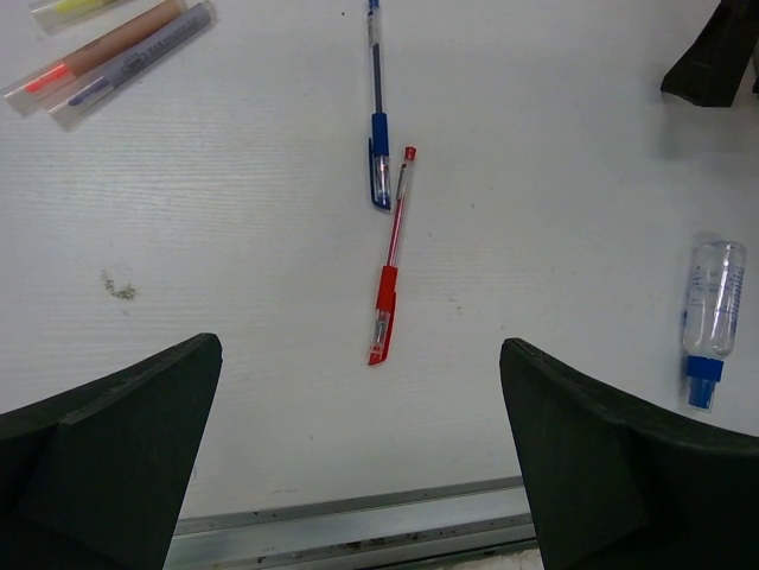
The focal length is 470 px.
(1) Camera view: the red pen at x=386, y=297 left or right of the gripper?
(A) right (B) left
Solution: A
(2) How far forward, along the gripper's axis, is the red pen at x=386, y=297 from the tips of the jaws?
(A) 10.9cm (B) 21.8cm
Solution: A
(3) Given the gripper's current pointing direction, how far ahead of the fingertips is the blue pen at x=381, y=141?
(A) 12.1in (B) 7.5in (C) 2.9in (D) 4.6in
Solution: B
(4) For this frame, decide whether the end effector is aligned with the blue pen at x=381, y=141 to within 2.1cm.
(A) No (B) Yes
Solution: A
